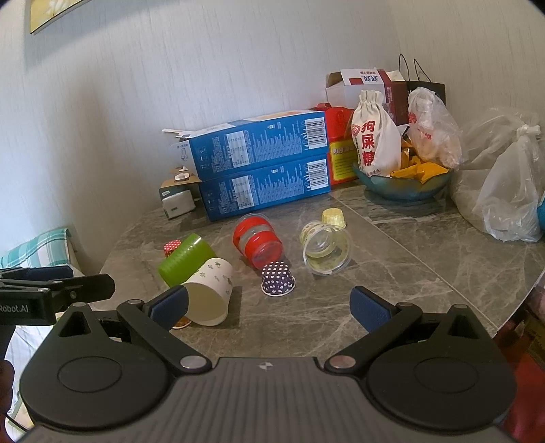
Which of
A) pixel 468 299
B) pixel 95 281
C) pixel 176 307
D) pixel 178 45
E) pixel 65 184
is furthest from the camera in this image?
pixel 65 184

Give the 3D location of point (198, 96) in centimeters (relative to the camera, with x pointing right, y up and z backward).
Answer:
(-22.0, 40.5, -70.1)

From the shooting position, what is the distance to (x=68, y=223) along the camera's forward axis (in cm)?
73.4

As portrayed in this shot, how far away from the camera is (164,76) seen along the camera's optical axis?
644 millimetres

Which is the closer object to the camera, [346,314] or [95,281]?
[95,281]

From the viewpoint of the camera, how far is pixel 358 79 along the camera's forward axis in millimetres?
672

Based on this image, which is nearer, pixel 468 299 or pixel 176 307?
pixel 176 307

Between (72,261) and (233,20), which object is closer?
(233,20)

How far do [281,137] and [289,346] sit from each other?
1.442ft

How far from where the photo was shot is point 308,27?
0.67 meters

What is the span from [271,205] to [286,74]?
0.47 meters

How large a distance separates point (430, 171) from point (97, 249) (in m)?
1.06

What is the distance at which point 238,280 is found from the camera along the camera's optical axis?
39.3 cm

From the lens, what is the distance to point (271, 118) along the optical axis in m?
0.54

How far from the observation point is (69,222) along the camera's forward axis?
73.3 centimetres

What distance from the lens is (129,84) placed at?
24.47 inches

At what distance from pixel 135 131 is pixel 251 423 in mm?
848

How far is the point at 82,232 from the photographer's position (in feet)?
2.50

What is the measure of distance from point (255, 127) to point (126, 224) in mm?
586

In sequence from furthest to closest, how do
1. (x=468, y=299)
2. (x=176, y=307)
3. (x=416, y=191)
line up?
(x=416, y=191)
(x=468, y=299)
(x=176, y=307)

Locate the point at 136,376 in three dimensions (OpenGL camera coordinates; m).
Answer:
(-0.030, -0.035, -0.045)

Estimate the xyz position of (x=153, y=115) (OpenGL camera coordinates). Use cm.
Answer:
(-36.2, 35.0, -68.6)

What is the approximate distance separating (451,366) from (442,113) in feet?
1.71
